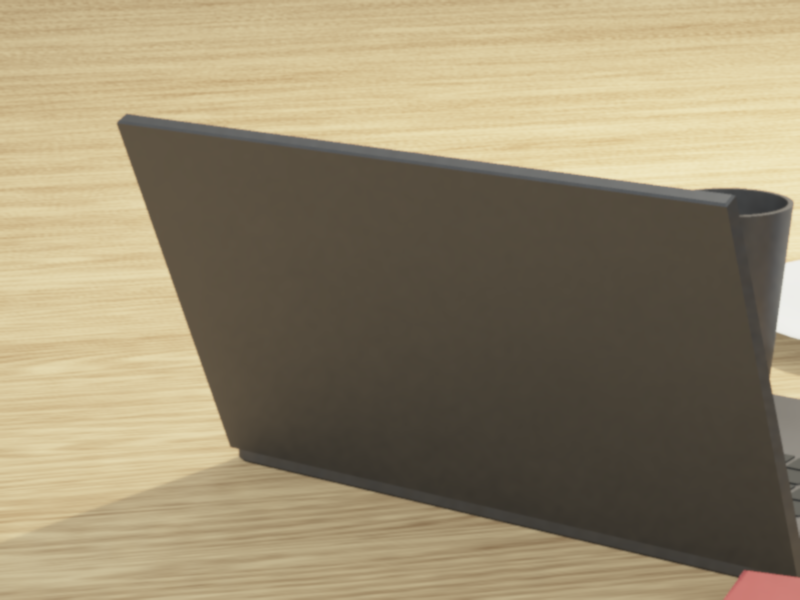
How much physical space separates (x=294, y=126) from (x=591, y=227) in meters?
1.083

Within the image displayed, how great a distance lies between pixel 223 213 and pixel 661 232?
0.781 feet

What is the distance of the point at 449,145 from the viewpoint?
1.947 metres

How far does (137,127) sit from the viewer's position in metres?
1.094

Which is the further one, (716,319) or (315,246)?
(315,246)

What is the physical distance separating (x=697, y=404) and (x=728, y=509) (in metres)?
0.057

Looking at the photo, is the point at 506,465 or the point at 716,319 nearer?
the point at 716,319

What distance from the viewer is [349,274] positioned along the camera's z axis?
3.519 feet

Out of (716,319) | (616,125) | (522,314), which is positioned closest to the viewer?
(716,319)

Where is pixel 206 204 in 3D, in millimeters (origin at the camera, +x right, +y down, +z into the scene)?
(-90, -44, 1100)

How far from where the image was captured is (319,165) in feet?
3.410

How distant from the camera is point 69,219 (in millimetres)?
1718

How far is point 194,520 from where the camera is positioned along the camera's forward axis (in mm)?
1128

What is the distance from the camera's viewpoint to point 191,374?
4.436 feet

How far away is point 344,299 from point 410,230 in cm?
6.8

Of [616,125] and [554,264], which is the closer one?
[554,264]

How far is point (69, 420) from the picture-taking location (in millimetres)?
1276

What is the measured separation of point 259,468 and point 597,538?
197 millimetres

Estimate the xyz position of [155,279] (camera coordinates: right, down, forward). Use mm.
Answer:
(-160, -13, 1554)

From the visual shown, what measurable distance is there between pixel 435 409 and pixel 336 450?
0.081 meters

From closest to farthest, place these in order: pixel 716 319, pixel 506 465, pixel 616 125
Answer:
pixel 716 319
pixel 506 465
pixel 616 125

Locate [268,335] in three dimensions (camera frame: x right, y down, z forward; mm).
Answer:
(-63, 17, 1133)

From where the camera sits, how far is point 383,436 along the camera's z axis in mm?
1131
